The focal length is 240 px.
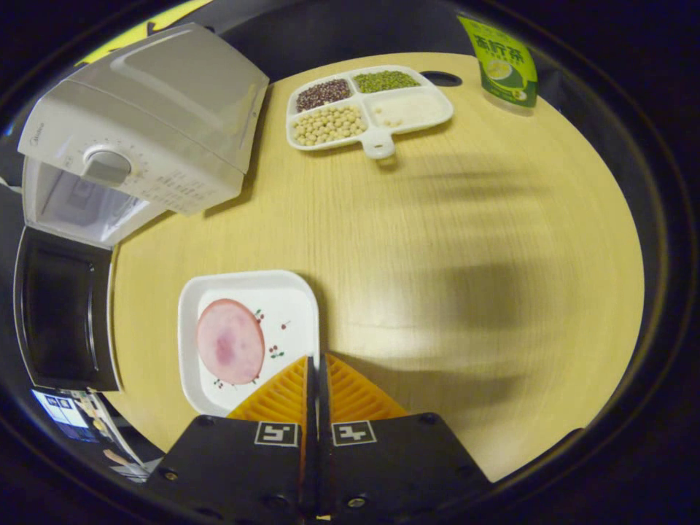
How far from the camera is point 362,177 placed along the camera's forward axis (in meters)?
0.172

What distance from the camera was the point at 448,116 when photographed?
14.5 centimetres

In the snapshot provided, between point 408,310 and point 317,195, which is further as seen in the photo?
point 317,195

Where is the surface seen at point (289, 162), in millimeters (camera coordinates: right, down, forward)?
(-54, -110, 199)

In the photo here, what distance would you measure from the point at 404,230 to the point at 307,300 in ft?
0.282

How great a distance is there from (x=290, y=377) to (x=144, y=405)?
1.207 ft

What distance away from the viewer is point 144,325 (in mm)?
222

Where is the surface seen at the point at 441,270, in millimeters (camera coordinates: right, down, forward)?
(59, 6, 141)

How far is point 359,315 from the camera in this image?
0.149m

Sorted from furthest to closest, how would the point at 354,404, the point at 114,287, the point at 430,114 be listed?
the point at 114,287
the point at 430,114
the point at 354,404

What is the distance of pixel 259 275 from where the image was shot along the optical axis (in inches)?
6.16

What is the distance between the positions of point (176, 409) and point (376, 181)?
370mm

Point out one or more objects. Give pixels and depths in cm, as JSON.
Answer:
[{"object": "white plate", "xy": [248, 339], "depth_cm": 16.0}, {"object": "table", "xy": [459, 278], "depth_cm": 13.7}]

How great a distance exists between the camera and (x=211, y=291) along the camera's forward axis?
181mm

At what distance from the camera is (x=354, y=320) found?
150 millimetres

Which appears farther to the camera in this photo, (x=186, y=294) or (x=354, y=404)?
(x=186, y=294)

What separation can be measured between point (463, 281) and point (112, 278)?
575mm

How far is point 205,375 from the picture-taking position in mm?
164
